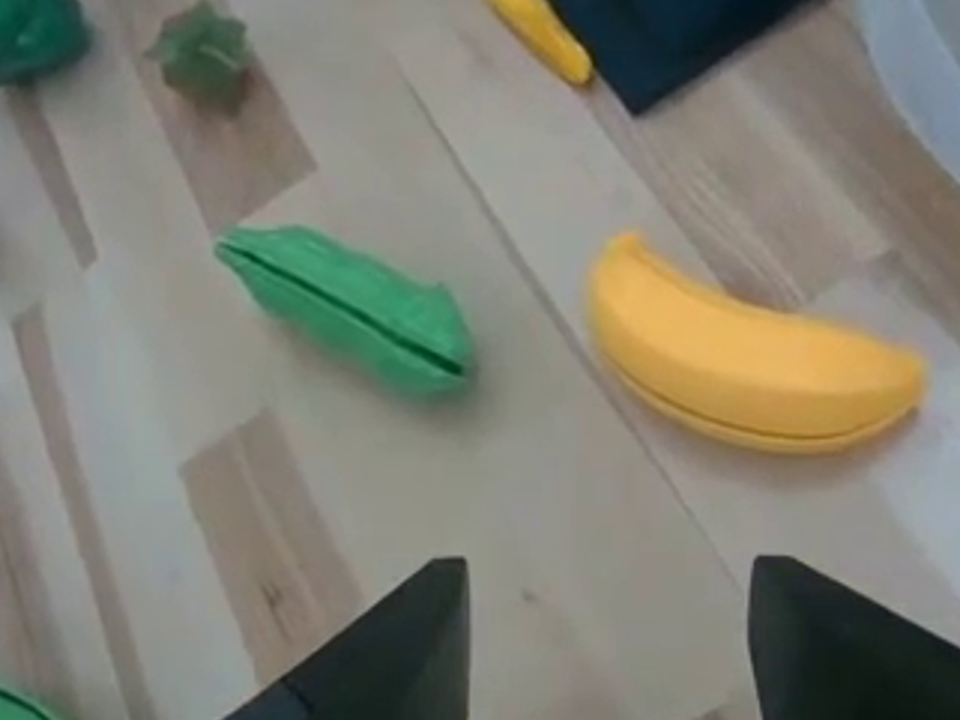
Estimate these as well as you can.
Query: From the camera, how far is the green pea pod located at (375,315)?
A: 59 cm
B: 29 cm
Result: B
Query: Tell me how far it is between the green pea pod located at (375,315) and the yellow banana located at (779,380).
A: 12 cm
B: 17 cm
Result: A
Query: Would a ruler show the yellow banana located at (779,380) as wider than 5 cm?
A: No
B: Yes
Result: A
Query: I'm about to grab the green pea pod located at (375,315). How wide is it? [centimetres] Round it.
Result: 3 cm
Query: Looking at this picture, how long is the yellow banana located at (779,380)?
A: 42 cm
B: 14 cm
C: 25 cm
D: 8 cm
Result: D
